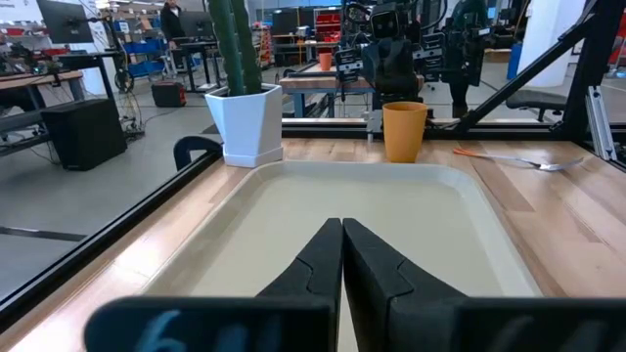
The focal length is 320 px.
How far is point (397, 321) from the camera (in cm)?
5.6
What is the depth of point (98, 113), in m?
3.117
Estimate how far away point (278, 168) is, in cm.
57.0
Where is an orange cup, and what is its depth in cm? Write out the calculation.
Location: (403, 112)
Edge pixels: (383, 132), (423, 132)
Span in the image = 423 - 383 = 40 px
Real span ≈ 7.0 cm
Distance = focal length * real span / span in the image = 320 * 7.0 / 40 = 56.0 cm
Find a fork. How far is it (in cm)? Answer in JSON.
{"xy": [551, 167], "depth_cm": 54.1}
